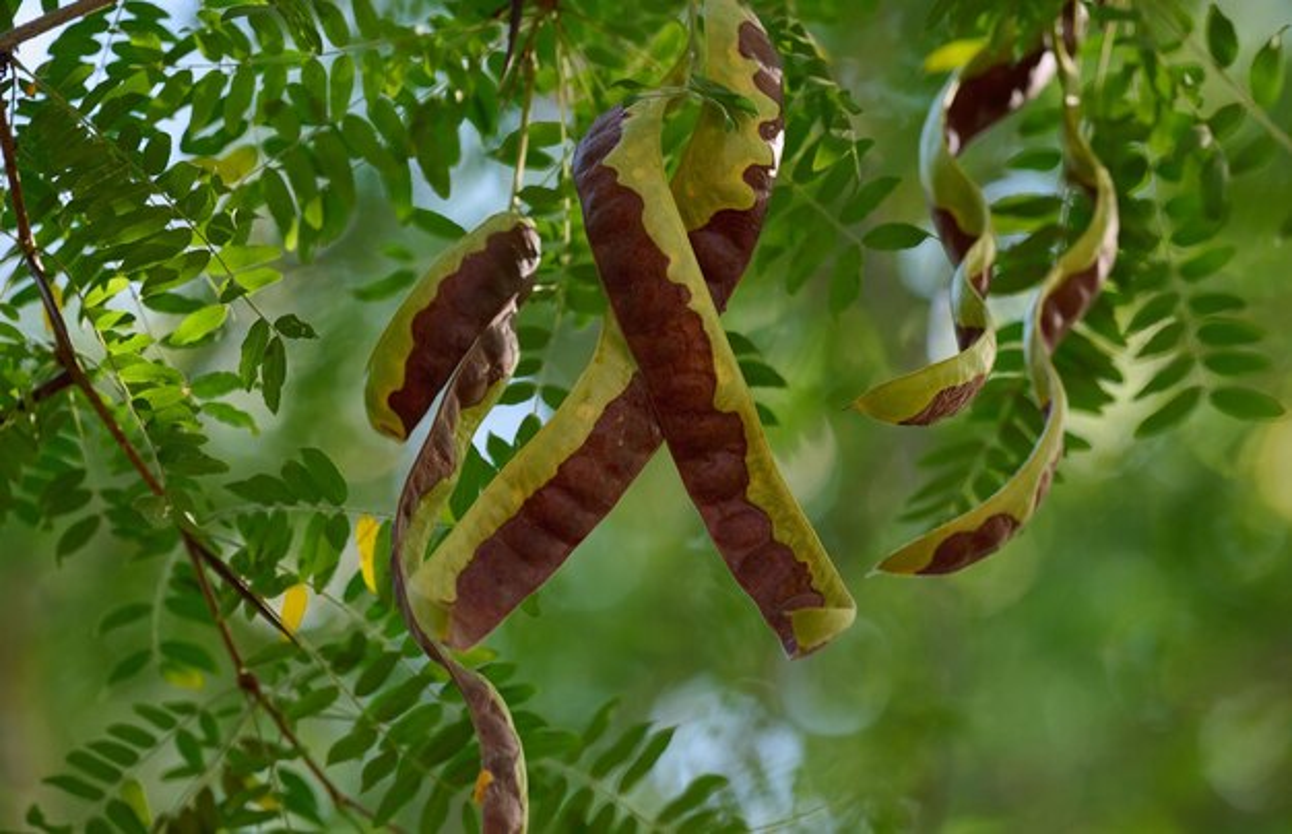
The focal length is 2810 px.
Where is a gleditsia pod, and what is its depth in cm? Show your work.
Position in the image: (1041, 368)
Endpoints: (971, 562), (1070, 21)
Size in pixels = sqrt((1070 - 971)**2 + (562 - 21)**2) = 550 px
True size ~ 18.7 cm
Depth = focal length * true size / size in pixels = 2810 * 18.7 / 550 = 95.5 cm
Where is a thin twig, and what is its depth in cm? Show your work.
Position in the image: (254, 682)
Endpoints: (184, 537), (368, 818)
Size in pixels = sqrt((368 - 184)**2 + (818 - 537)**2) = 336 px
True size ~ 13.4 cm
Depth = focal length * true size / size in pixels = 2810 * 13.4 / 336 = 112.1 cm
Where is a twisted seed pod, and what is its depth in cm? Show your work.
Position in the image: (698, 380)
Endpoints: (595, 124), (810, 649)
Size in pixels = sqrt((810 - 595)**2 + (649 - 124)**2) = 567 px
True size ~ 17.5 cm
Depth = focal length * true size / size in pixels = 2810 * 17.5 / 567 = 86.7 cm
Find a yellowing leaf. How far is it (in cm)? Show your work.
Position in the image: (368, 548)
Endpoints: (366, 515), (374, 593)
Size in pixels = sqrt((374 - 366)**2 + (593 - 515)**2) = 78 px
True size ~ 3.1 cm
Depth = focal length * true size / size in pixels = 2810 * 3.1 / 78 = 111.7 cm
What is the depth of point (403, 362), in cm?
94.3
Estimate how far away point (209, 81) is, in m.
1.126
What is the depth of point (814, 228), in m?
1.173
